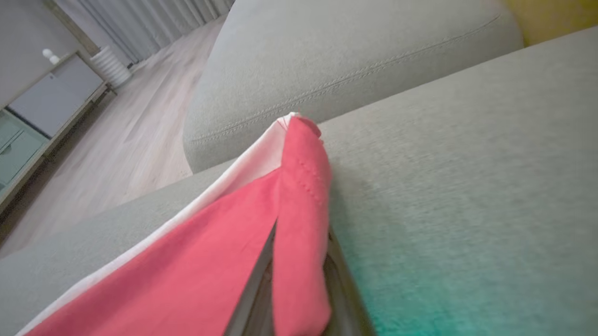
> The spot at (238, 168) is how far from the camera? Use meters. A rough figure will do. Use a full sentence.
The spot at (238, 168) sits 0.15 metres from the camera.
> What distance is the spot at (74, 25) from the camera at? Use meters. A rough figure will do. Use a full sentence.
Relative to the camera, the spot at (74, 25) sits at a depth of 2.28 metres.
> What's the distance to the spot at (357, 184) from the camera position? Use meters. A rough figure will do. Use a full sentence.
The distance from the camera to the spot at (357, 184) is 0.15 metres.
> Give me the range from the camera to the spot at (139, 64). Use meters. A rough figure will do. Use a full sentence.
The distance between the camera and the spot at (139, 64) comes out to 3.05 metres.
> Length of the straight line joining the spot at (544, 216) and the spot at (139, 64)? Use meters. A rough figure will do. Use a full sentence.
Measured point to point, the spot at (544, 216) and the spot at (139, 64) are 3.91 metres apart.
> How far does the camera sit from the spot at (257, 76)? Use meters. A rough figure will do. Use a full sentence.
The spot at (257, 76) appears at a camera distance of 0.39 metres.
